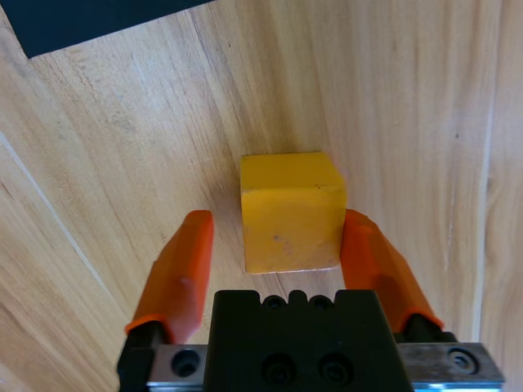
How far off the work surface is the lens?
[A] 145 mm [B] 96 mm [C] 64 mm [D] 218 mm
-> [A]
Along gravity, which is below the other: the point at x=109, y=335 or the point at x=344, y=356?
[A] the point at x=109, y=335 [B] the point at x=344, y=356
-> [A]
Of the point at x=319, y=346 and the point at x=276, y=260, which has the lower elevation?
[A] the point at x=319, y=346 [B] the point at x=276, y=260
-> [B]
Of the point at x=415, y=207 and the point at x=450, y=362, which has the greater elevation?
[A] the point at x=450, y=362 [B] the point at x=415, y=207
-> [A]
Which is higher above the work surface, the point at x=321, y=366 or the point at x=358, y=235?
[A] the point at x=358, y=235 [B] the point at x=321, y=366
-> [B]
